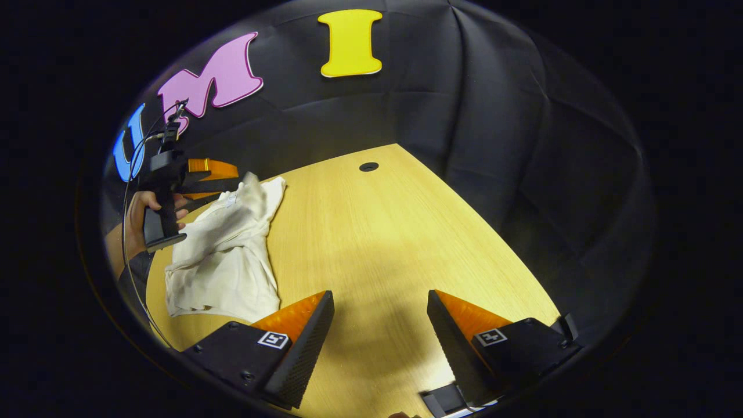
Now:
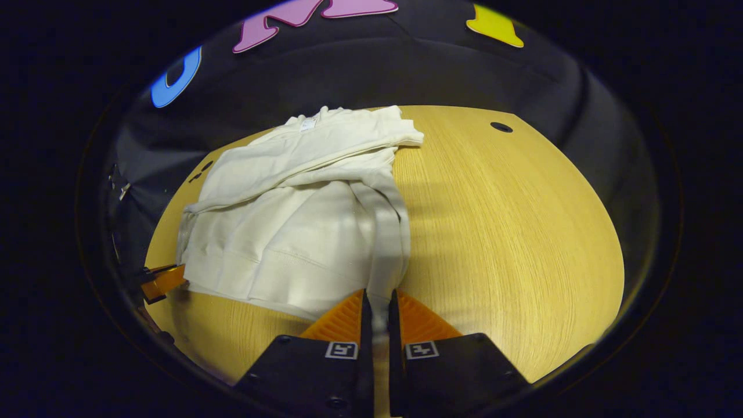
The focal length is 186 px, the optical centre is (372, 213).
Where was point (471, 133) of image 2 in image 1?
[335, 184]
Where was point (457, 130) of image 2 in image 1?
[324, 185]
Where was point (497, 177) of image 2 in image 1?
[336, 221]
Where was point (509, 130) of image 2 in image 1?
[375, 167]
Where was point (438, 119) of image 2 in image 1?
[315, 177]
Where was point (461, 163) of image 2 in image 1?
[313, 216]
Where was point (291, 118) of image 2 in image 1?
[222, 194]
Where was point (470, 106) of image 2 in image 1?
[350, 153]
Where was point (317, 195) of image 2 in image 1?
[227, 256]
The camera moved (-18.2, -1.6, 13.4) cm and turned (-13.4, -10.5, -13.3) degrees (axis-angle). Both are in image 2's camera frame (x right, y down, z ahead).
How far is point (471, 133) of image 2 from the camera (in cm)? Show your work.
Same point in image 1: (335, 184)
Lens distortion: too large to triangulate
Depth by eye: about 30.9 cm
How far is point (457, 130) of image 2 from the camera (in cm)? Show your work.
Same point in image 1: (324, 185)
Lens distortion: too large to triangulate
Depth by eye: about 31.9 cm
